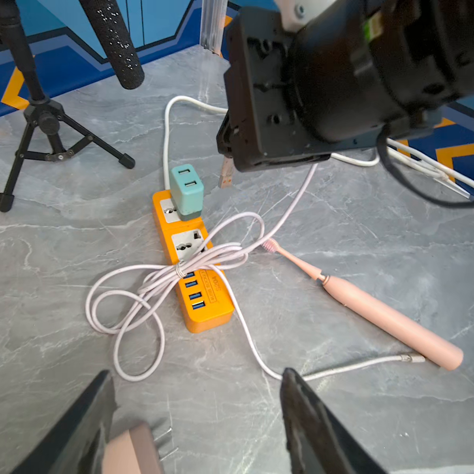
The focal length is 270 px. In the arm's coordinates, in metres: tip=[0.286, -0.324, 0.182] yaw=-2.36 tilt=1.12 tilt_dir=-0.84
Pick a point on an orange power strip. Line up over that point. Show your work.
Orange power strip: at (203, 316)
Spot straight below the gripper: (177, 420)
Error right in the image ≈ 0.020 m
Error up in the image ≈ 0.075 m
Image right, in the arm's axes = (cos(yaw), sin(yaw)) = (cos(-2.36), sin(-2.36)) = (-0.710, -0.704)
Image up, in the arm's axes = (-sin(yaw), cos(yaw)) = (0.704, -0.710)
Move = error right * image right + error up * image up = 0.020 * (-0.710, -0.704) + 0.075 * (0.704, -0.710) = (0.039, -0.067) m
Goal = tip + move = (0.286, -0.324) + (0.039, -0.067) = (0.325, -0.391) m
Distance to move = sqrt(0.039^2 + (-0.067)^2) = 0.078 m
Lined up before moving (within 0.02 m)? 0.078 >= 0.02, so no
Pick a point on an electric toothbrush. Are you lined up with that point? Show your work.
Electric toothbrush: at (361, 303)
Spot straight below the gripper: (177, 420)
Error right in the image ≈ 0.193 m
Error up in the image ≈ 0.098 m
Image right, in the arm's axes = (cos(yaw), sin(yaw)) = (cos(-2.36), sin(-2.36)) = (-0.710, -0.704)
Image up, in the arm's axes = (-sin(yaw), cos(yaw)) = (0.704, -0.710)
Move = error right * image right + error up * image up = 0.193 * (-0.710, -0.704) + 0.098 * (0.704, -0.710) = (-0.068, -0.205) m
Goal = tip + move = (0.286, -0.324) + (-0.068, -0.205) = (0.218, -0.529) m
Distance to move = sqrt((-0.068)^2 + (-0.205)^2) = 0.216 m
Lined up (within 0.02 m)? 0.216 >= 0.02, so no
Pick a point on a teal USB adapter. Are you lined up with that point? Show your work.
Teal USB adapter: at (187, 190)
Spot straight below the gripper: (177, 420)
Error right in the image ≈ -0.001 m
Error up in the image ≈ 0.179 m
Image right, in the arm's axes = (cos(yaw), sin(yaw)) = (cos(-2.36), sin(-2.36)) = (-0.710, -0.704)
Image up, in the arm's axes = (-sin(yaw), cos(yaw)) = (0.704, -0.710)
Move = error right * image right + error up * image up = -0.001 * (-0.710, -0.704) + 0.179 * (0.704, -0.710) = (0.127, -0.126) m
Goal = tip + move = (0.286, -0.324) + (0.127, -0.126) = (0.413, -0.450) m
Distance to move = sqrt(0.127^2 + (-0.126)^2) = 0.179 m
Lined up (within 0.02 m)? 0.179 >= 0.02, so no
